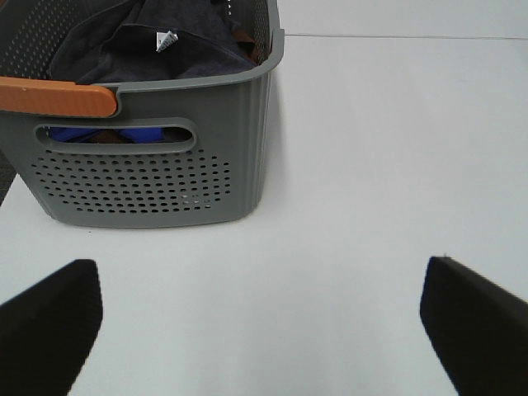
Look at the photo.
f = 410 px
Along the gripper's pointing direction, the small white tag lies ahead of the fingertips by 36.6 centimetres.
Relative to the camera, the orange handle sits at a depth of 27.9 centimetres.
In the end effector's own frame, reaching the dark towel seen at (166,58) takes a move of 10.7 centimetres left, 3.6 centimetres up and 39.8 centimetres forward.
Laterally, the grey perforated basket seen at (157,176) lies away from the gripper tips by 9.1 centimetres left.
Measured sideways from the fingers, the position of the orange handle is 13.6 centimetres left.
